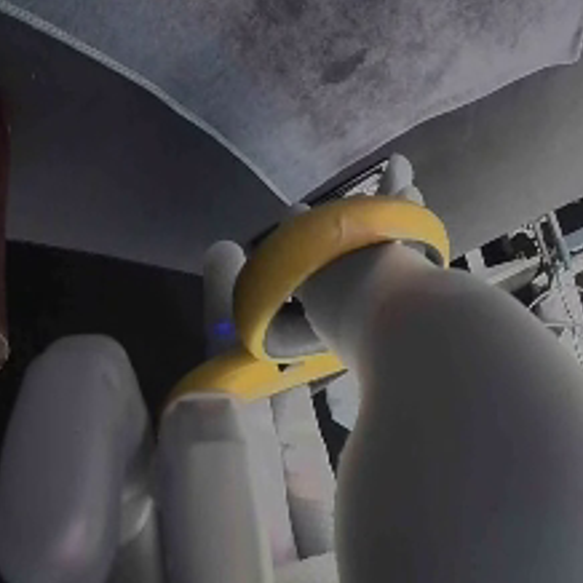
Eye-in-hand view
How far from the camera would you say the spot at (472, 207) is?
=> 18.9 in.
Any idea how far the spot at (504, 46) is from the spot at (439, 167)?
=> 5.9 in.
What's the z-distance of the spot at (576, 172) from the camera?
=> 17.8 in.
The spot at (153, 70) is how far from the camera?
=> 7.7 in.
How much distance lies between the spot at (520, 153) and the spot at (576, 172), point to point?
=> 7.1 in.
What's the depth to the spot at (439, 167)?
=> 14.8 in.
